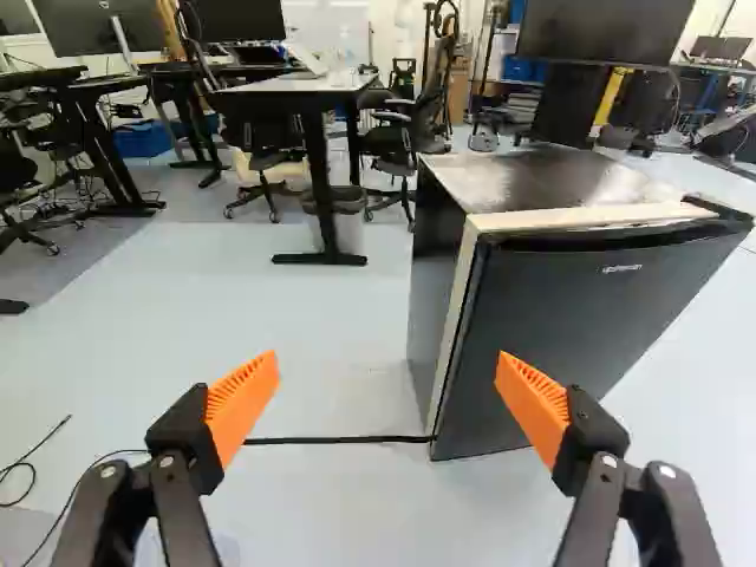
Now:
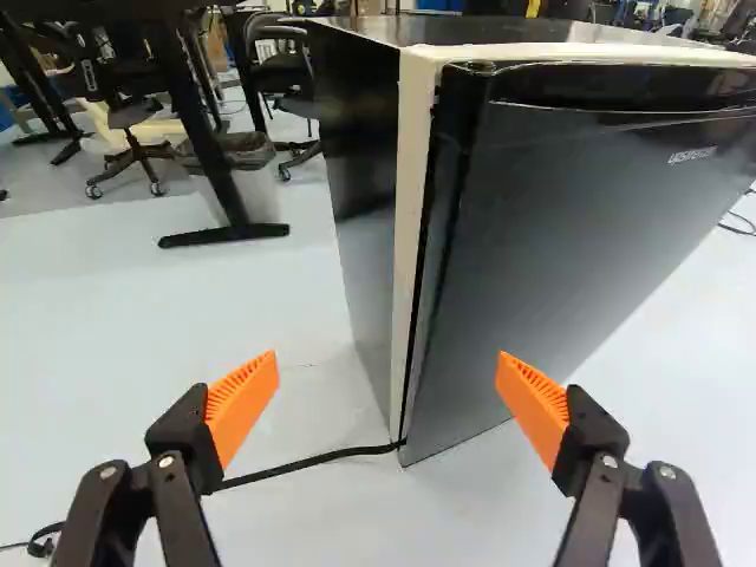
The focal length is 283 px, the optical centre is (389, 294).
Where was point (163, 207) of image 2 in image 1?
[278, 231]
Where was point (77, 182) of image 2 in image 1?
[217, 204]
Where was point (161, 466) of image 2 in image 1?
on the gripper
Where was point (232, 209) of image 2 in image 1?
[330, 242]
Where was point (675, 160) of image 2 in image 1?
[608, 270]
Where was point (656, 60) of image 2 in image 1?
[589, 227]
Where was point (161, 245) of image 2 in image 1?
[273, 260]
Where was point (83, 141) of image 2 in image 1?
[223, 172]
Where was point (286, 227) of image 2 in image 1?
[365, 259]
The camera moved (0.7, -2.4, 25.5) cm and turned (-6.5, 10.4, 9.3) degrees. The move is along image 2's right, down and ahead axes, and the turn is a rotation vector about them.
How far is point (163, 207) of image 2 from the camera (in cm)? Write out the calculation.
Match in image 1: (278, 231)
Lens distortion: small
Without the rotation = (278, 231) rotated by (6.5, -10.4, -9.3) degrees = (196, 214)
Parallax in x = 196 − 163 = 33 px
Pixels from centre = 196 − 389 = -193 px
Depth = (focal length × move right − pixels from centre × move ahead) ÷ parallax = (283 × 0.7 − (-193) × 25.5) ÷ 33 = (198.1 − (-4921.5)) ÷ 33 = 5119.6 ÷ 33 = 155.1 cm
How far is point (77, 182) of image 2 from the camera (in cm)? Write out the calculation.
Match in image 1: (217, 204)
Lens distortion: too large to triangulate
Depth by eye ≈ 178.7 cm
